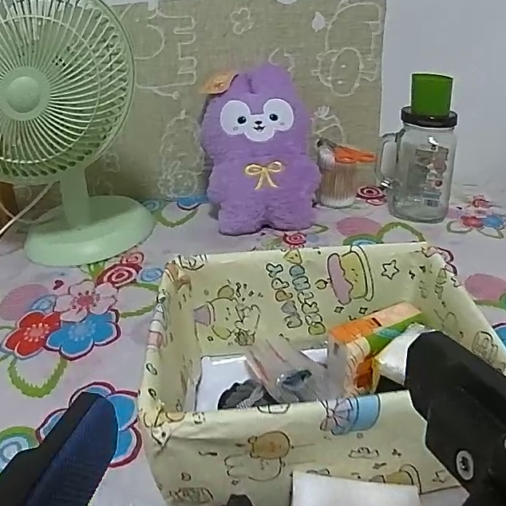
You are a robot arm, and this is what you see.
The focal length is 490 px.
Suppose a cable pulls the green desk fan and the purple plush toy toward the lens at the same speed. Does the purple plush toy arrive first?
Answer: no
Turn the photo upside down with a half-turn. Is the green desk fan then to the right or left of the purple plush toy?
Answer: right
If the green desk fan shifted slightly right in the frame, would the horizontal distance between the green desk fan and the purple plush toy shrink?
Answer: yes
If the arm drove the camera straight at either of the purple plush toy or the green desk fan at the same speed, which would leave less time to stop before impact?
Answer: the green desk fan
